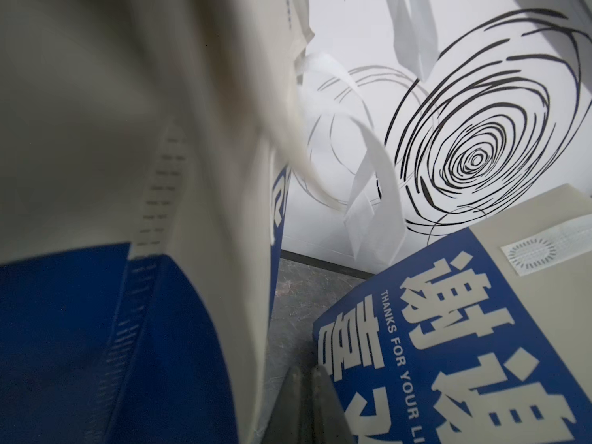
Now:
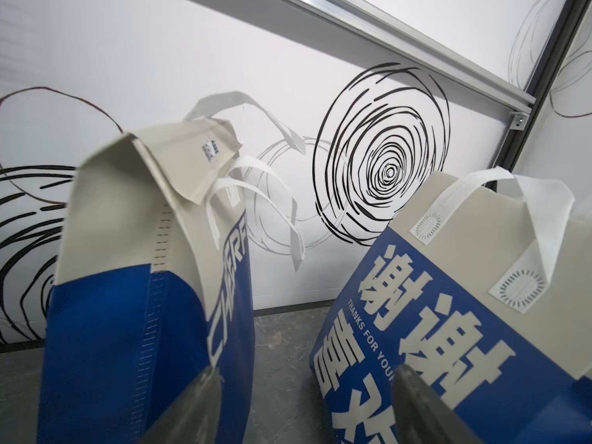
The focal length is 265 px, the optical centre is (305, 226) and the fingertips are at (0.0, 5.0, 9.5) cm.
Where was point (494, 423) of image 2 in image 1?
out of view
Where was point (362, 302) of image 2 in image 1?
[402, 302]
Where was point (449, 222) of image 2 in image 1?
[572, 262]
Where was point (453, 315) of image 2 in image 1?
[531, 385]
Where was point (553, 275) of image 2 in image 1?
out of view
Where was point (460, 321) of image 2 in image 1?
[540, 398]
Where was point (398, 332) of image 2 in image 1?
[439, 362]
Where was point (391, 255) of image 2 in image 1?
[461, 266]
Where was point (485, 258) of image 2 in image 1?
out of view
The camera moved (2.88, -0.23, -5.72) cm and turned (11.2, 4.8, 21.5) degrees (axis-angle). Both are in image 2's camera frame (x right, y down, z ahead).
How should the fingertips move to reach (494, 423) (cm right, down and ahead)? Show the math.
Same point in image 1: out of view, so can't triangulate
Depth by eye ≈ 15.2 cm
Right of the camera ≈ 10.9 cm
Down from the camera ≈ 10.6 cm
From the fingertips = (right, down, depth) − fingertips = (10.9, 10.6, 15.2) − (0.0, 5.0, 9.5) = (10.9, 5.6, 5.7) cm
Between the fingers? no
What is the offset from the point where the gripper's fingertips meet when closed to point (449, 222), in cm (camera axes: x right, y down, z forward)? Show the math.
Same point in image 1: (572, 262)
Lens distortion: small
Without the rotation = (572, 262) rotated by (-11.2, -4.8, -21.5) degrees = (537, 219)
Parallax in x = 537 − 449 = 88 px
Pixels from centre = 537 − 305 = 232 px
Depth = (focal length × move right − pixels from centre × move ahead) / parallax = (265 × 2.88 − 232 × (-5.72)) / 88 = (763.2 − (-1327.04)) / 88 = 2090.24 / 88 = 23.8 cm
Right of the camera = (x − centre x) × depth / focal length = (449 − 305) × 23.8 / 265 = 12.9 cm
Down from the camera = (y − centre y) × depth / focal length = (222 − 226) × 23.8 / 265 = -0.4 cm
From the fingertips = (right, down, depth) − fingertips = (12.9, -0.4, 23.8) − (0.0, 5.0, 9.5) = (12.9, -5.4, 14.3) cm
Between the fingers? no
